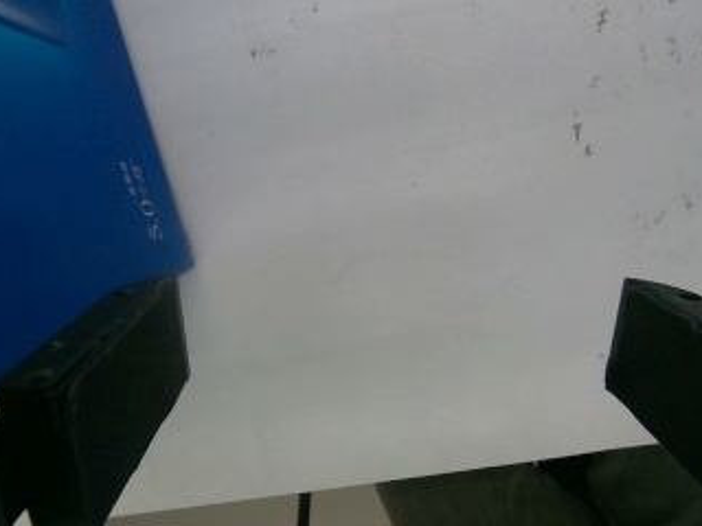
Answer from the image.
Question: What's the camera's distance to the box wall near <3, 198>?
Answer: 12.2 cm

Question: So how far away from us is the spot at pixel <137, 415> in this picture?
Answer: 7.5 cm

Question: Which is further into the scene, the spot at pixel <371, 246> or the spot at pixel <108, 224>?
Answer: The spot at pixel <371, 246>

Question: What's the depth to the spot at pixel <624, 435>?
Answer: 24.2 cm

Question: Can you tell me which is farther away, the spot at pixel <31, 95> or the spot at pixel <290, 143>?
Answer: The spot at pixel <290, 143>

